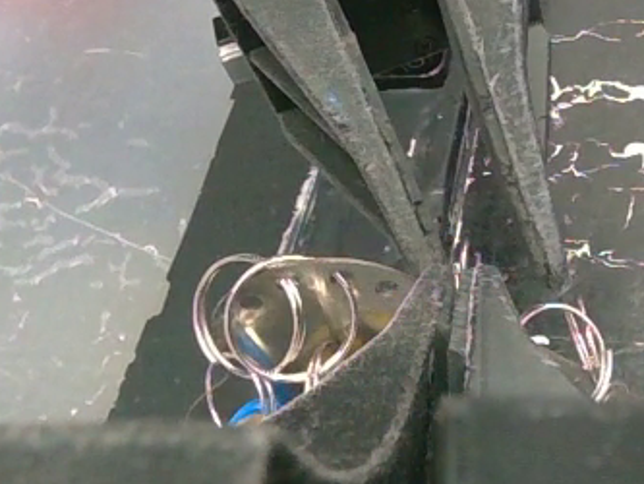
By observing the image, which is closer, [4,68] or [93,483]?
[93,483]

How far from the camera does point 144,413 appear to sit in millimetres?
360

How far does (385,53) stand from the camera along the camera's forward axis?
0.202 m

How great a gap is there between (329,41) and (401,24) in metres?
0.047

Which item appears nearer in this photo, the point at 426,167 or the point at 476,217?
the point at 476,217

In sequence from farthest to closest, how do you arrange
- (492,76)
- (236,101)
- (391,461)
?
(236,101) > (492,76) > (391,461)

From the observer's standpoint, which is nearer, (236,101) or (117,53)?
(236,101)

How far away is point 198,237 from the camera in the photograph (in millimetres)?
401

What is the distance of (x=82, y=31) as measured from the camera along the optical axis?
1.708ft

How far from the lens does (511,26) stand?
0.150 m

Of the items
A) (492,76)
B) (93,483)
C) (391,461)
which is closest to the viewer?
(93,483)

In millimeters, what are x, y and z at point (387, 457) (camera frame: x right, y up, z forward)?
(5, -17, 66)

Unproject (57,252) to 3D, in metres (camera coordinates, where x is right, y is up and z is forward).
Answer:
(-0.120, -0.004, 0.426)

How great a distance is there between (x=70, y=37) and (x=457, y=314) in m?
0.446

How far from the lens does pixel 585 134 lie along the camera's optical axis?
36.2 centimetres

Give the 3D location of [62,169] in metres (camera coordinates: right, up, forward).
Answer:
(-0.127, 0.038, 0.458)

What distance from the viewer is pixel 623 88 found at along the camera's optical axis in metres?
0.368

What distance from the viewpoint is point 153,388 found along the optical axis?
36.5 centimetres

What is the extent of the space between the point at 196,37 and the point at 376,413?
16.89 inches

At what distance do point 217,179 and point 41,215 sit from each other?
0.295 feet

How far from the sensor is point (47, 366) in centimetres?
39.0

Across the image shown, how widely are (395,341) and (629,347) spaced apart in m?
0.226

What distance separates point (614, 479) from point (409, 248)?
12.9 centimetres
